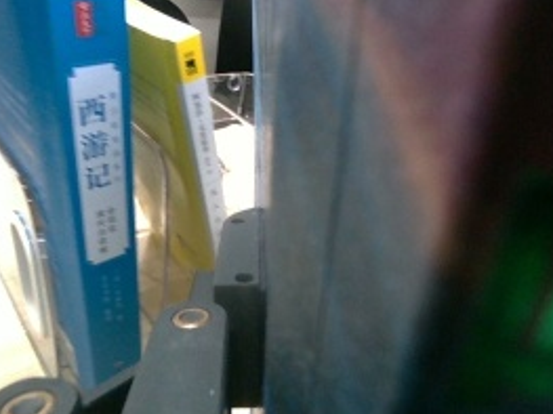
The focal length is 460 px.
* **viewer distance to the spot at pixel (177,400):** 0.064 meters
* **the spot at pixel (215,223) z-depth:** 0.268 meters
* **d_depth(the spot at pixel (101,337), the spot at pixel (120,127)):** 0.044 meters
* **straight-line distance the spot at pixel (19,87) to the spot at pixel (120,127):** 0.038 meters
